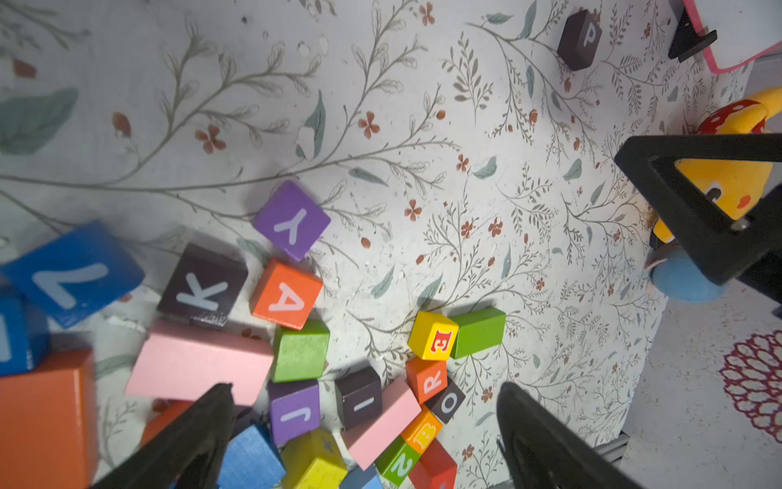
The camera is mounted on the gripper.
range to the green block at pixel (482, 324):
23.5 cm
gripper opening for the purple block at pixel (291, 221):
3.1 cm
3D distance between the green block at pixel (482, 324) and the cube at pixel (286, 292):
17.1 cm
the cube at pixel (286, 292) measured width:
3.2 cm
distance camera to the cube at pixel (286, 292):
14.9 cm
